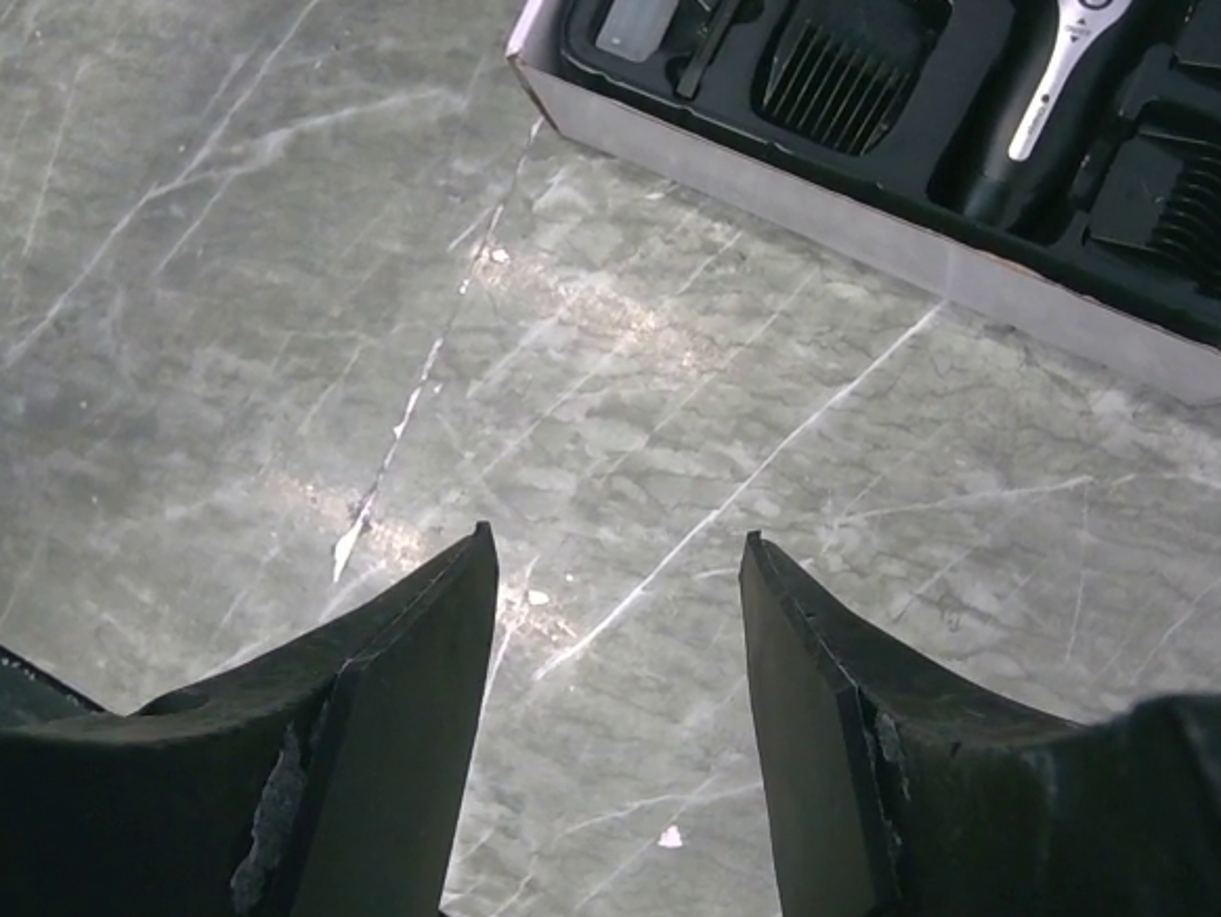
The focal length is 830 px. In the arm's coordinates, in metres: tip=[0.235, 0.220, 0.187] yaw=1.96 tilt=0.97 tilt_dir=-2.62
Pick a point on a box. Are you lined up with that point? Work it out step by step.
Box: at (991, 286)
Going straight down, the gripper lands at: (725, 537)
Offset right in the picture ≈ 0.095 m
Offset up in the picture ≈ 0.086 m
Picture right, in the arm's axes = (cos(yaw), sin(yaw)) = (cos(1.96), sin(1.96)) = (-0.379, 0.925)
Picture up, in the arm's axes = (-sin(yaw), cos(yaw)) = (-0.925, -0.379)
Move = offset right × picture right + offset up × picture up = 0.095 × (-0.379, 0.925) + 0.086 × (-0.925, -0.379) = (-0.116, 0.055) m
Target = tip + move = (0.235, 0.220) + (-0.116, 0.055) = (0.119, 0.275) m
Length of the move = √((-0.116)² + 0.055²) = 0.128 m
Lined up (within 0.02 m)? 0.128 ≥ 0.02, so no
